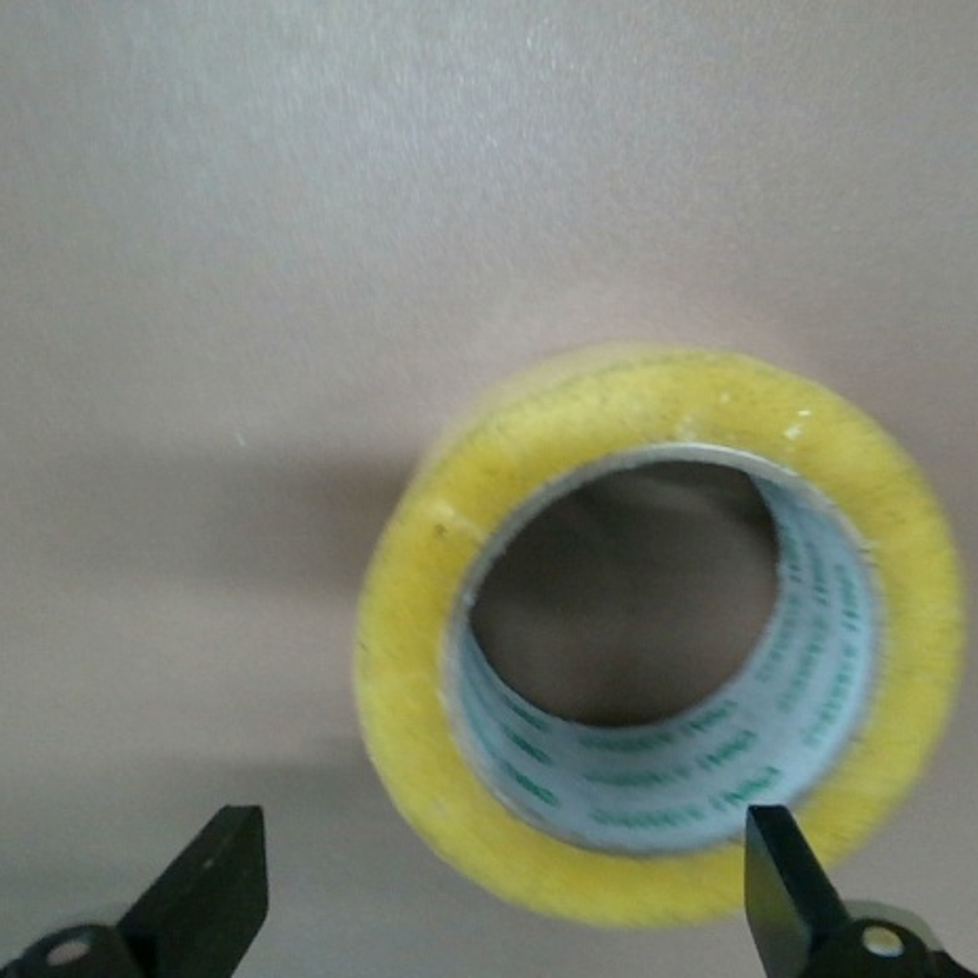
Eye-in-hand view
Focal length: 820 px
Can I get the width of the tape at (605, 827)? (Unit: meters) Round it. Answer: It measures about 0.11 m.
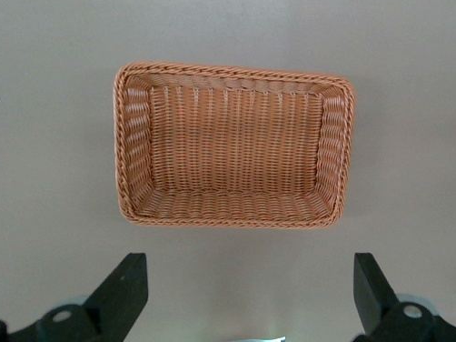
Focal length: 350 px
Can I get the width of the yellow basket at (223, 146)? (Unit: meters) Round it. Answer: It measures about 0.24 m.
